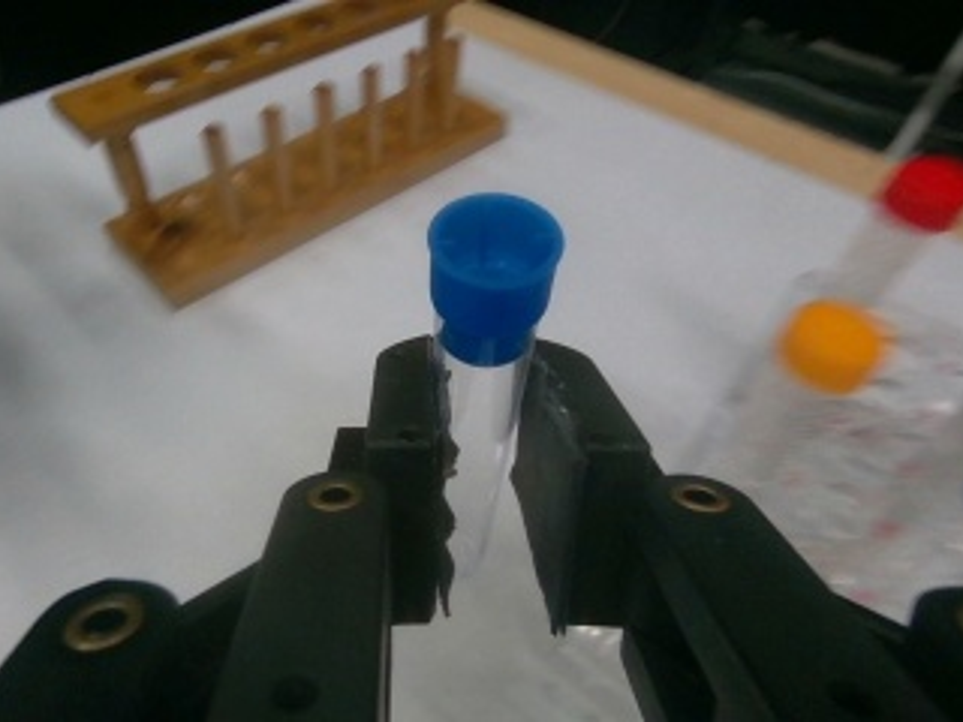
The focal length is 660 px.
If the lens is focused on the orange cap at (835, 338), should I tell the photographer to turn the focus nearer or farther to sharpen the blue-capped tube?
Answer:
nearer
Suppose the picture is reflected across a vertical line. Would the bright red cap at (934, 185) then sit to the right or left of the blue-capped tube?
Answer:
left
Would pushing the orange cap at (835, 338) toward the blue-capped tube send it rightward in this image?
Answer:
no
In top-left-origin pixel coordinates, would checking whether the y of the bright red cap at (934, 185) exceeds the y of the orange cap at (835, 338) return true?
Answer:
no
